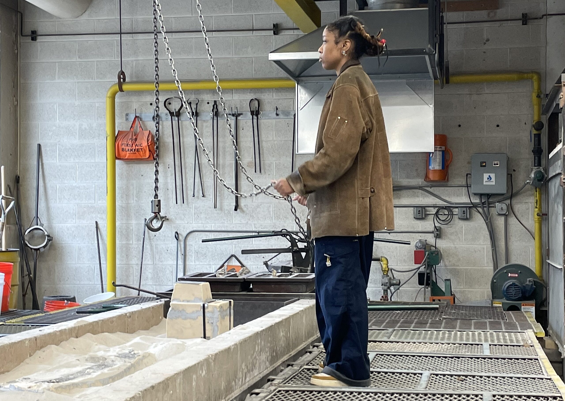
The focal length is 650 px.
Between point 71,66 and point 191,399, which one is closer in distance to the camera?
point 191,399

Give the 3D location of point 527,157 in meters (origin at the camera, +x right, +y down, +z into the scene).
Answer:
(2.33, -0.41, 6.16)

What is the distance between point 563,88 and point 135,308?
3110 millimetres

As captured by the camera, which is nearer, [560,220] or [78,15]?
[560,220]

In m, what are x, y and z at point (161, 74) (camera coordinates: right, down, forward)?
(-1.28, -1.34, 6.84)

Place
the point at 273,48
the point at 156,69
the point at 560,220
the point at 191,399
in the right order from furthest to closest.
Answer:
1. the point at 273,48
2. the point at 560,220
3. the point at 156,69
4. the point at 191,399

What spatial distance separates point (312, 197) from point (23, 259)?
208 inches

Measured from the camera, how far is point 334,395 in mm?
2250

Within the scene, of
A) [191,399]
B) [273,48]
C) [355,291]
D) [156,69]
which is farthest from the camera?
[273,48]

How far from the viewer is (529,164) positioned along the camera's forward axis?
20.2 feet

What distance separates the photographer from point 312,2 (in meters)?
5.88

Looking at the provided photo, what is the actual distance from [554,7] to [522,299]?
9.30 feet

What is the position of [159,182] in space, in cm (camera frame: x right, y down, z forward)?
(-129, -19, 677)

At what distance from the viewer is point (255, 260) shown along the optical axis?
664cm

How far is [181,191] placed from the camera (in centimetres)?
672

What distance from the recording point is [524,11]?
622 centimetres

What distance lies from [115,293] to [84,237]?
2.22ft

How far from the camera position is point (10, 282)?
4.71 m

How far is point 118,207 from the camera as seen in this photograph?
685 centimetres

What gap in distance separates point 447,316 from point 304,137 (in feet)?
8.31

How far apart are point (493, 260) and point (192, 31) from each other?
12.5 feet

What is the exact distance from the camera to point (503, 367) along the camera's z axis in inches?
106

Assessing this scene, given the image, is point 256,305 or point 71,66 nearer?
point 256,305
